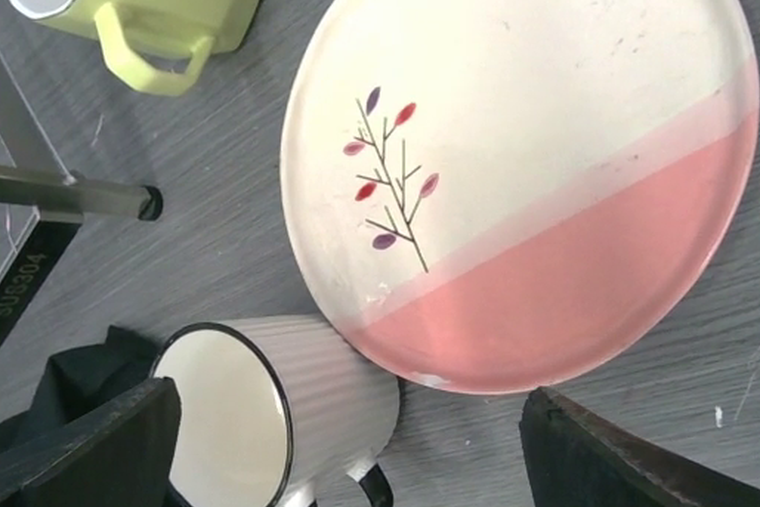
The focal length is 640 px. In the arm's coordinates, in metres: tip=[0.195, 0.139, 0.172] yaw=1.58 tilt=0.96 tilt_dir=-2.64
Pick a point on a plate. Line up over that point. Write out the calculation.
Plate: at (522, 113)
Spot straight below the gripper: (534, 351)
Offset right in the image: about -0.007 m
Offset up in the image: about 0.097 m
Image right, in the arm's axes = (cos(yaw), sin(yaw)) = (cos(1.58), sin(1.58)) = (-0.009, 1.000)
Image up, in the arm's axes = (-sin(yaw), cos(yaw)) = (-1.000, -0.009)
Move = offset right * image right + offset up * image up = -0.007 * (-0.009, 1.000) + 0.097 * (-1.000, -0.009) = (-0.097, -0.008) m
New position = tip + move = (0.195, 0.139) + (-0.097, -0.008) = (0.098, 0.131) m
Distance to move = sqrt((-0.097)^2 + (-0.008)^2) = 0.097 m
Lined up before moving (within 0.02 m)? 0.097 >= 0.02, so no
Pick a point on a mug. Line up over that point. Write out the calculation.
Mug: at (287, 398)
Spot straight below the gripper: (534, 351)
Offset right in the image: about -0.077 m
Offset up in the image: about -0.017 m
Image right, in the arm's axes = (cos(yaw), sin(yaw)) = (cos(1.58), sin(1.58)) = (-0.009, 1.000)
Image up, in the arm's axes = (-sin(yaw), cos(yaw)) = (-1.000, -0.009)
Move = offset right * image right + offset up * image up = -0.077 * (-0.009, 1.000) + (-0.017) * (-1.000, -0.009) = (0.018, -0.077) m
New position = tip + move = (0.195, 0.139) + (0.018, -0.077) = (0.213, 0.062) m
Distance to move = sqrt(0.018^2 + (-0.077)^2) = 0.079 m
Lined up before moving (within 0.02 m)? 0.079 >= 0.02, so no
